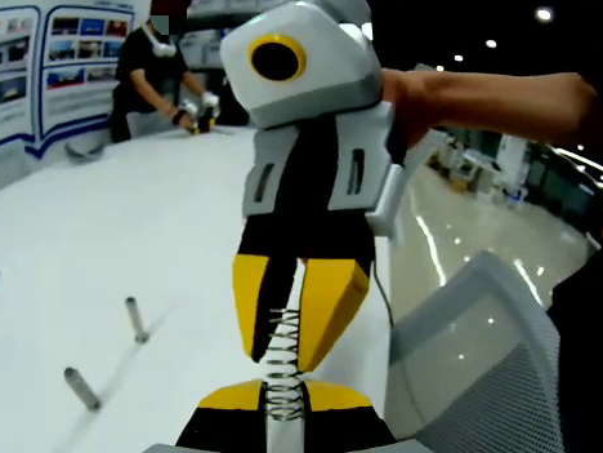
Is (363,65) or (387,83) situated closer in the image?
(363,65)

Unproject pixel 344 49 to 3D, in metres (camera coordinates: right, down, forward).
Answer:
(0.021, -0.081, 0.106)

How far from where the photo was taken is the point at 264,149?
6.01 inches

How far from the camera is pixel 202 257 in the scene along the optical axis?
392 millimetres

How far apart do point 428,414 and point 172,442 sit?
0.249m

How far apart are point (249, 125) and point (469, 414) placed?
2.363 m

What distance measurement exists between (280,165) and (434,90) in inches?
5.78

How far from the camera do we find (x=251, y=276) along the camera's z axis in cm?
11.8

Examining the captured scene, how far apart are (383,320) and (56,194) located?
2.643 feet

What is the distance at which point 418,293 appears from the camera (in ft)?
5.800

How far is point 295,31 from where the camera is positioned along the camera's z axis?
3.89 inches

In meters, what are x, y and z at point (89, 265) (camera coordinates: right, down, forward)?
(-0.316, 0.051, 0.317)

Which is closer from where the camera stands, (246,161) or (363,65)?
(363,65)

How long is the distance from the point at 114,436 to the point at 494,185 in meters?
6.252

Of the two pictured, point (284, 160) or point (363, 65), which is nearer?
point (363, 65)

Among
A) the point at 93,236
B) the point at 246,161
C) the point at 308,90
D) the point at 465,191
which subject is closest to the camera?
the point at 308,90

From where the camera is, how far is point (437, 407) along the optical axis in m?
0.210

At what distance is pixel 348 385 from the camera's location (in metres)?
0.242

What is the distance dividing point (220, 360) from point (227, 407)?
19.5 centimetres

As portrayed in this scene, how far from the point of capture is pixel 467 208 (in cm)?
384.5

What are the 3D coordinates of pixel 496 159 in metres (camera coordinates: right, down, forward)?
(4.353, -1.586, 4.826)

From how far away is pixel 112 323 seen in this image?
0.245 m

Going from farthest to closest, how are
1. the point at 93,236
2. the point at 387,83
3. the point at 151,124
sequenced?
the point at 151,124 → the point at 93,236 → the point at 387,83
